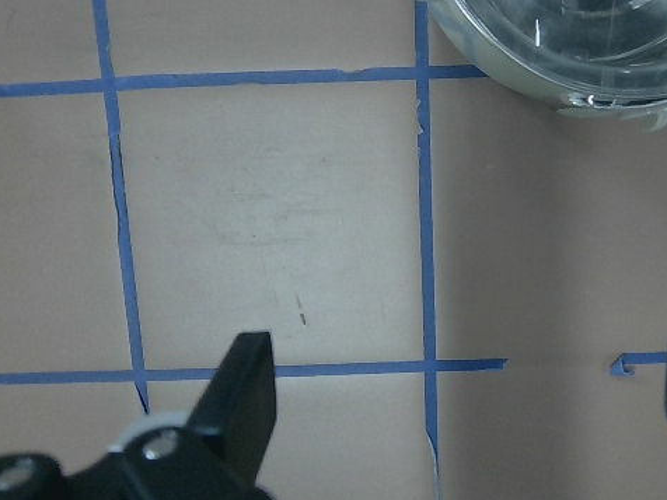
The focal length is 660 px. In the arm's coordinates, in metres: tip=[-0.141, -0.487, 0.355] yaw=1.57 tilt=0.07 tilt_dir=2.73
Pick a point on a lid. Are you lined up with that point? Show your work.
Lid: pixel (627, 11)
Spot straight below the gripper: (434, 175)
Error right in the picture: about 0.130 m
Error up in the picture: about 0.115 m
Picture right, in the arm's axes = (cos(yaw), sin(yaw)) = (cos(1.57), sin(1.57)) = (0.001, 1.000)
Picture up, in the arm's axes = (-sin(yaw), cos(yaw)) = (-1.000, 0.001)
Move = error right * picture right + error up * picture up = 0.130 * (0.001, 1.000) + 0.115 * (-1.000, 0.001) = (-0.115, 0.130) m
Goal = tip + move = (-0.141, -0.487) + (-0.115, 0.130) = (-0.256, -0.357) m
Distance to move = sqrt((-0.115)^2 + 0.130^2) = 0.174 m
Lined up (within 0.02 m)? 0.174 >= 0.02, so no
